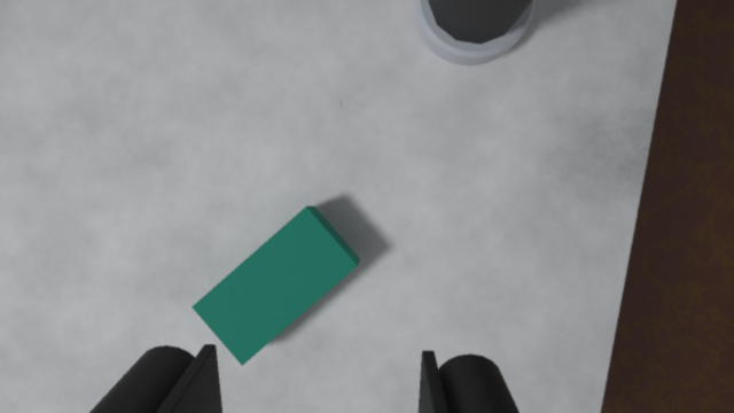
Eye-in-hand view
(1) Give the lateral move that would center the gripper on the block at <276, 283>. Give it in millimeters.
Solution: 60 mm to the left
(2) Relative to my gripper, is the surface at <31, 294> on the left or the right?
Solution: left
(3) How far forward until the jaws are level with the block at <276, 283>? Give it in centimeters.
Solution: 18.6 cm
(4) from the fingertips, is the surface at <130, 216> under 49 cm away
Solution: yes
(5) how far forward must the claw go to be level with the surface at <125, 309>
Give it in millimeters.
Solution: 213 mm
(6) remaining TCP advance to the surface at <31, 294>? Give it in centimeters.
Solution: 21.6 cm
